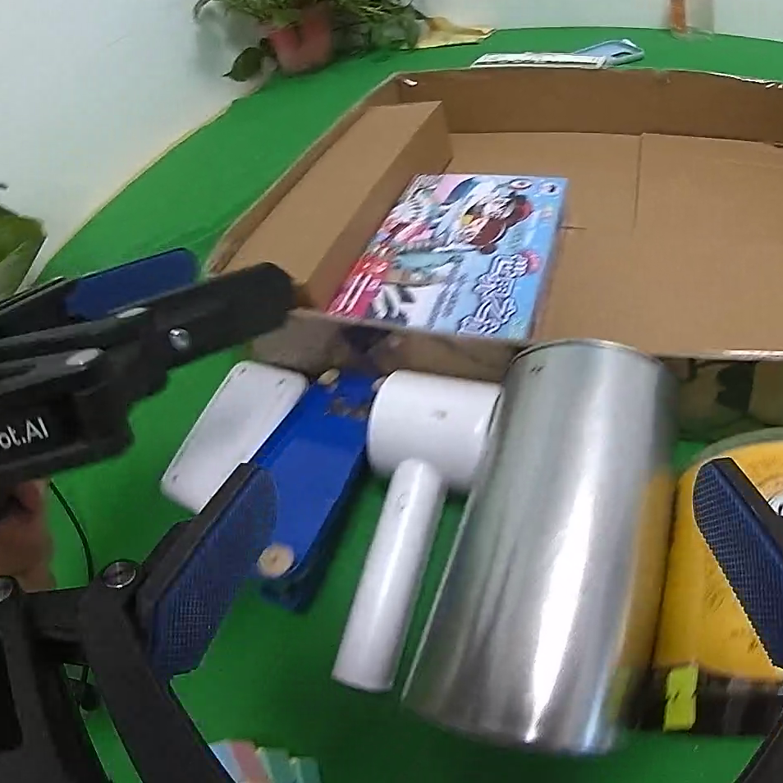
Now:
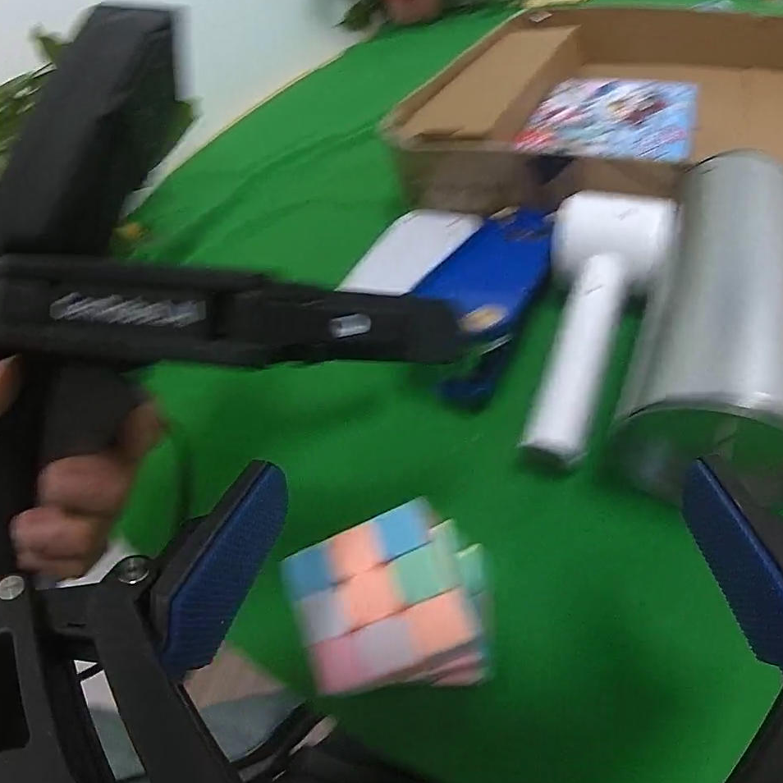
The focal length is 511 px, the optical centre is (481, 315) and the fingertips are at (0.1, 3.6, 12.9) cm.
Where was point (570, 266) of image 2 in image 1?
[384, 466]
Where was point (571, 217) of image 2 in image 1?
[384, 413]
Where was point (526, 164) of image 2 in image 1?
[343, 332]
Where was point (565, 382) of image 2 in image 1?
[365, 624]
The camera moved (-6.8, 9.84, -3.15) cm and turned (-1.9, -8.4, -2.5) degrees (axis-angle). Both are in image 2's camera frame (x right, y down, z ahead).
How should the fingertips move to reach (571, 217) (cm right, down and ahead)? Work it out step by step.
Same point in image 1: (384, 413)
Lens distortion: small
Without the rotation = (384, 413) rotated by (1.9, 8.4, 2.5) degrees = (457, 391)
Disparity in y = 391 - 217 = 174 px
Pixels from centre = 391 - 315 = 76 px
Depth = (focal length * move down - pixels from centre * move ahead) / disparity = (511 * 9.84 - 76 * (-3.15)) / 174 = (5028.24 - (-239.4)) / 174 = 5267.64 / 174 = 30.3 cm
Right of the camera: about 5.5 cm
Down from the camera: about -5.9 cm
Offset = (right, down, depth) - fingertips = (5.5, -5.9, 30.3) - (0.1, 3.6, 12.9) = (5.4, -9.5, 17.4) cm
Would closing now pinch that exact spot? no
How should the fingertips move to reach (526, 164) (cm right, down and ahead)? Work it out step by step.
Same point in image 1: (343, 332)
Lens distortion: small
Without the rotation = (343, 332) rotated by (1.9, 8.4, 2.5) degrees = (421, 311)
Disparity in y = 311 - 164 = 147 px
Pixels from centre = 311 - 315 = -4 px
Depth = (focal length * move down - pixels from centre * move ahead) / disparity = (511 * 9.84 - (-4) * (-3.15)) / 147 = (5028.24 - 12.6) / 147 = 5015.64 / 147 = 34.1 cm
Right of the camera: about 3.1 cm
Down from the camera: about -10.4 cm
Offset = (right, down, depth) - fingertips = (3.1, -10.4, 34.1) - (0.1, 3.6, 12.9) = (3.0, -14.0, 21.2) cm
Would closing now pinch that exact spot? no
